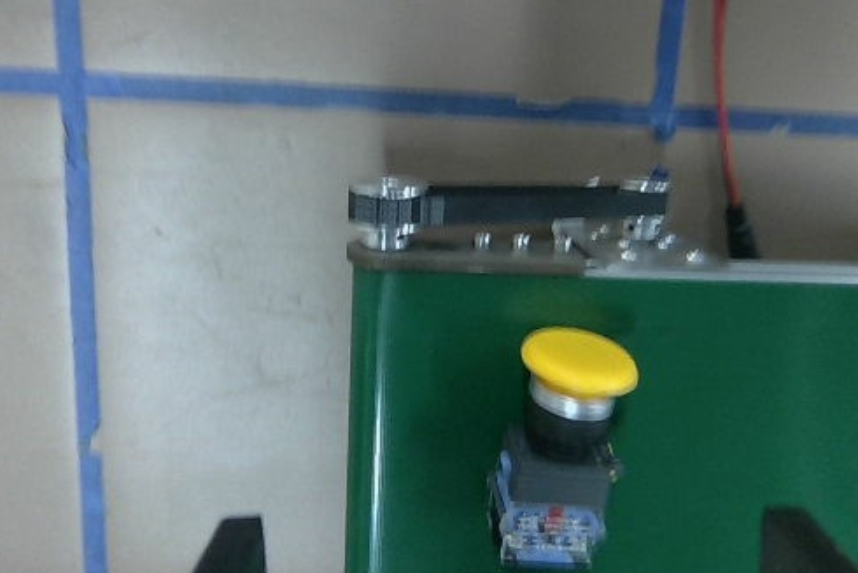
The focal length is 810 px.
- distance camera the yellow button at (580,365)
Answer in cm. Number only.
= 27.0
